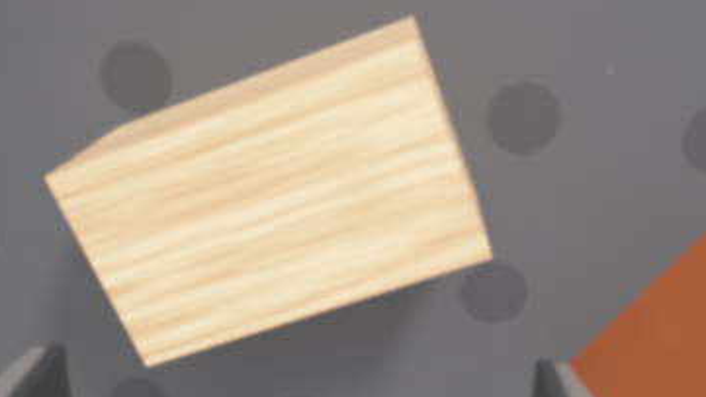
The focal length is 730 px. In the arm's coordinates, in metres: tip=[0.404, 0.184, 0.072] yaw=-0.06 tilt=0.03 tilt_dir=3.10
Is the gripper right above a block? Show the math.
Block: at (276, 196)
Spot straight below the gripper: (327, 268)
Offset right in the picture ~ -0.010 m
Offset up in the picture ~ 0.014 m
Picture right, in the arm's axes = (cos(yaw), sin(yaw)) = (cos(-0.06), sin(-0.06)) = (0.998, -0.060)
Picture up, in the arm's axes = (-sin(yaw), cos(yaw)) = (0.060, 0.998)
Move = offset right * picture right + offset up * picture up = -0.010 * (0.998, -0.060) + 0.014 * (0.060, 0.998) = (-0.009, 0.015) m
Target = tip + move = (0.404, 0.184) + (-0.009, 0.015) = (0.395, 0.199) m
Distance to move = sqrt((-0.009)**2 + 0.015**2) = 0.017 m
Lined up (within 0.02 m)? 0.017 < 0.02, so yes
